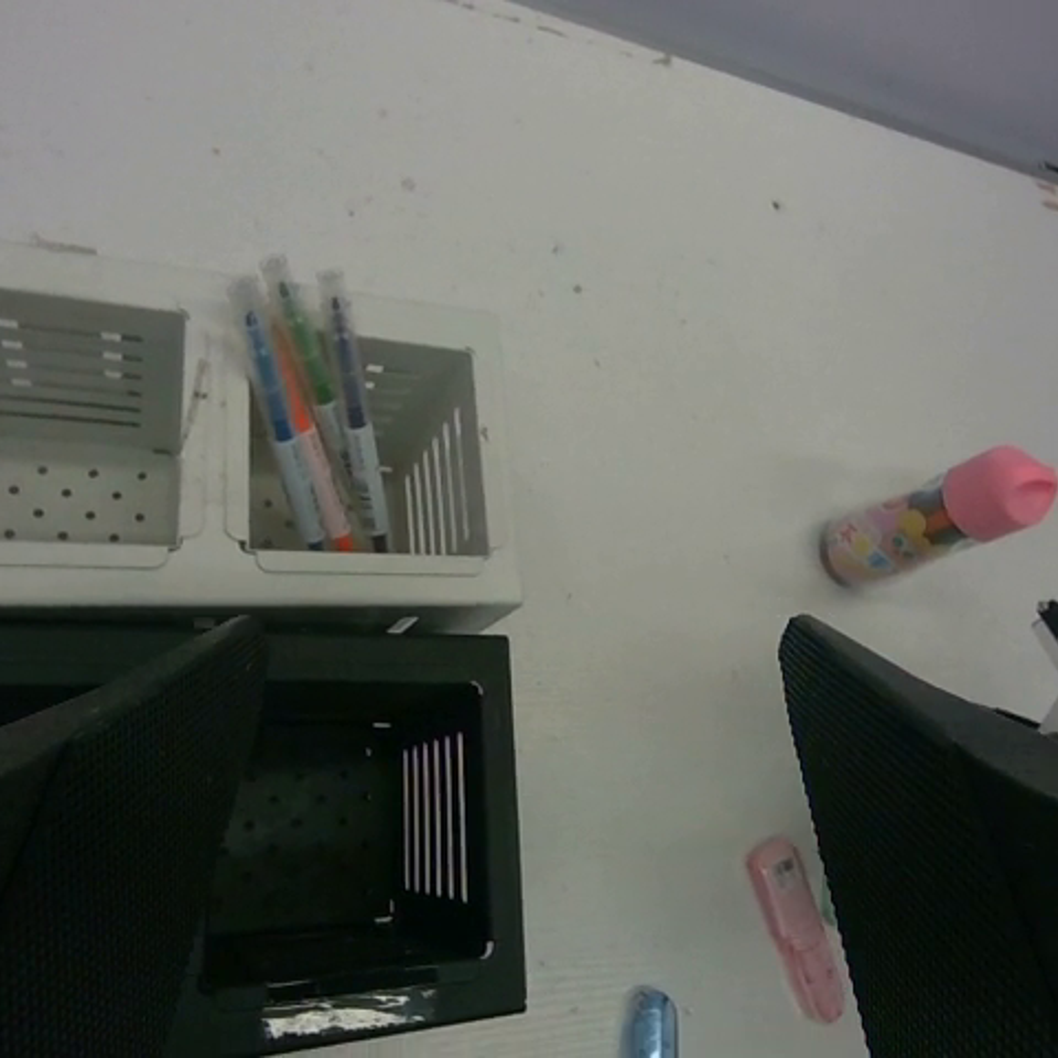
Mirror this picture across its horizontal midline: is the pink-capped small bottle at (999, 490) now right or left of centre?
Right.
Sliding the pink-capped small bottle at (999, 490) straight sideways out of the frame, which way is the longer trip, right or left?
Left.
